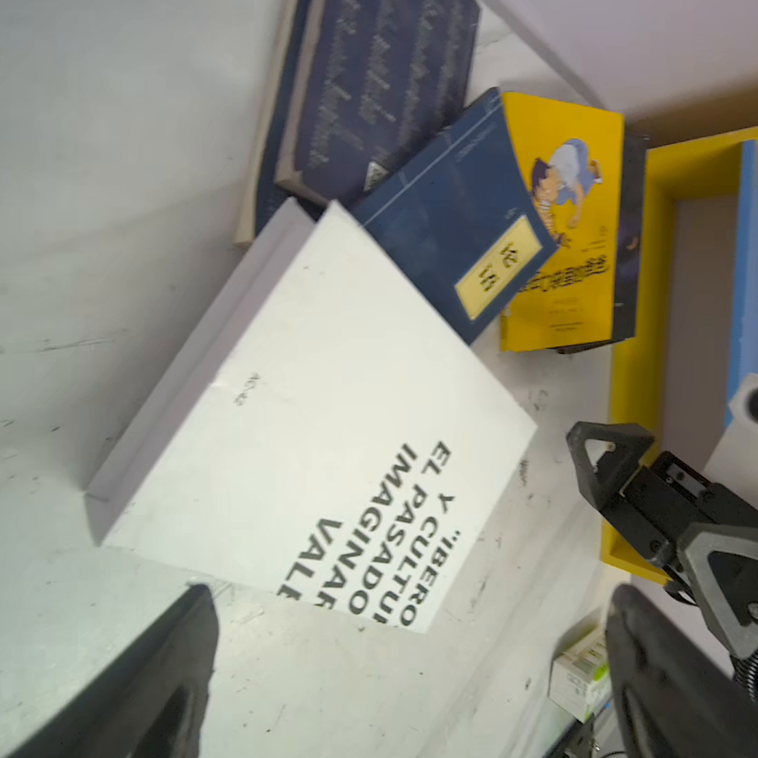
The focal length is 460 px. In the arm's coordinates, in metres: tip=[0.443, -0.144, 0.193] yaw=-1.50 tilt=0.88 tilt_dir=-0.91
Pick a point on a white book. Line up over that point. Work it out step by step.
White book: at (308, 468)
Where the gripper would land: (183, 484)
Gap right in the image: about 0.054 m
Gap up in the image: about -0.004 m
Image right, in the arm's axes = (cos(yaw), sin(yaw)) = (cos(-1.50), sin(-1.50)) = (0.071, -0.997)
Image up, in the arm's axes = (-sin(yaw), cos(yaw)) = (0.997, 0.071)
Move = gap right * image right + gap up * image up = 0.054 * (0.071, -0.997) + (-0.004) * (0.997, 0.071) = (0.000, -0.054) m
Goal = tip + move = (0.443, -0.144) + (0.000, -0.054) = (0.443, -0.198) m
Distance to move = sqrt(0.000^2 + (-0.054)^2) = 0.054 m
Already lined up (within 0.02 m)? 0.054 >= 0.02, so no
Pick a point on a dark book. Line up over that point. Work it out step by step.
Dark book: at (450, 216)
Where the gripper would land: (183, 484)
Gap right in the image: about 0.178 m
Gap up in the image: about 0.132 m
Image right, in the arm's axes = (cos(yaw), sin(yaw)) = (cos(-1.50), sin(-1.50)) = (0.071, -0.997)
Image up, in the arm's axes = (-sin(yaw), cos(yaw)) = (0.997, 0.071)
Move = gap right * image right + gap up * image up = 0.178 * (0.071, -0.997) + 0.132 * (0.997, 0.071) = (0.144, -0.168) m
Goal = tip + move = (0.443, -0.144) + (0.144, -0.168) = (0.587, -0.312) m
Distance to move = sqrt(0.144^2 + (-0.168)^2) = 0.221 m
Already lined up (within 0.02 m)? 0.221 >= 0.02, so no
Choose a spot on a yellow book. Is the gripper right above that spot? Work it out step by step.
Yellow book: at (564, 136)
Where the gripper would land: (183, 484)
Gap right in the image: about 0.338 m
Gap up in the image: about 0.228 m
Image right, in the arm's axes = (cos(yaw), sin(yaw)) = (cos(-1.50), sin(-1.50)) = (0.071, -0.997)
Image up, in the arm's axes = (-sin(yaw), cos(yaw)) = (0.997, 0.071)
Move = gap right * image right + gap up * image up = 0.338 * (0.071, -0.997) + 0.228 * (0.997, 0.071) = (0.251, -0.321) m
Goal = tip + move = (0.443, -0.144) + (0.251, -0.321) = (0.694, -0.465) m
Distance to move = sqrt(0.251^2 + (-0.321)^2) = 0.407 m
Lined up (within 0.02 m)? 0.407 >= 0.02, so no
